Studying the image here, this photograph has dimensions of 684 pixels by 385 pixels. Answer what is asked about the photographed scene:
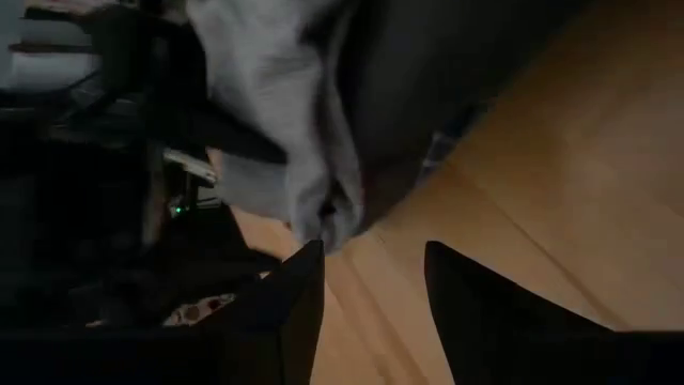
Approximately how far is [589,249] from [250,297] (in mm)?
151

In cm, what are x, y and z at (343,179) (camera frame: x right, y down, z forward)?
(0.0, -0.8, 18.2)

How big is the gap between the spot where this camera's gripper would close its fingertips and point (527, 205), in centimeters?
10.4

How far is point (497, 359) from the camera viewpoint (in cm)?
6.6

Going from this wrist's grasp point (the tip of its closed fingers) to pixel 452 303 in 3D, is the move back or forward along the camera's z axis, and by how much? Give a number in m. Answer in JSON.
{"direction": "back", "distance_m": 0.024}

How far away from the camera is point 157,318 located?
0.667 feet

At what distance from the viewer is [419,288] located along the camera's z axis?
0.787ft

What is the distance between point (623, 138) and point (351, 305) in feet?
0.788

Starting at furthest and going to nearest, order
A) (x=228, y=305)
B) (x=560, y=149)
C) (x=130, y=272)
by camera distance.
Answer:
(x=130, y=272) → (x=560, y=149) → (x=228, y=305)

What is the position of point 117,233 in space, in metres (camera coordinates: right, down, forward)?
(-0.123, 0.021, 0.187)

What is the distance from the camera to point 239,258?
0.693ft

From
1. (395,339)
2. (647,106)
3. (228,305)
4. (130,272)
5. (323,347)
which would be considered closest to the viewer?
(228,305)

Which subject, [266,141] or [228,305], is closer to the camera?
[228,305]

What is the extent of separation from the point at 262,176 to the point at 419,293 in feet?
0.436

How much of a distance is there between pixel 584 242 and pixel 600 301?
26 millimetres

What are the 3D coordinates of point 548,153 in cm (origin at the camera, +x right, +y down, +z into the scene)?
(9.7, -1.9, 16.2)

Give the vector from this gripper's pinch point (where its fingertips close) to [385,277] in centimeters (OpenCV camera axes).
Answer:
(2.2, 4.6, 16.1)

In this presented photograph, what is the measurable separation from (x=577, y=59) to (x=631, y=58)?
19 millimetres

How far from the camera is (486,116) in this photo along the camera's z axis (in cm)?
18.7

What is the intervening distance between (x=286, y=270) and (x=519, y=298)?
51 mm

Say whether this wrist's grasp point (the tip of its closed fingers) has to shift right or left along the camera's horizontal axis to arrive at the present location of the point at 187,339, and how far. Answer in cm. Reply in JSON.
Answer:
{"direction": "left", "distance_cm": 2.6}

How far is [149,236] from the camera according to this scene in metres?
0.202

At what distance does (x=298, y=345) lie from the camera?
0.073 metres

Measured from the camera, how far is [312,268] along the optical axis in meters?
0.084

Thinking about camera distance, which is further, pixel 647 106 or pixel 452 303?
pixel 647 106

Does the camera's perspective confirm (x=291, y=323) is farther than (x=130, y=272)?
No

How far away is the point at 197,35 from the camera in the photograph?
19.1 cm
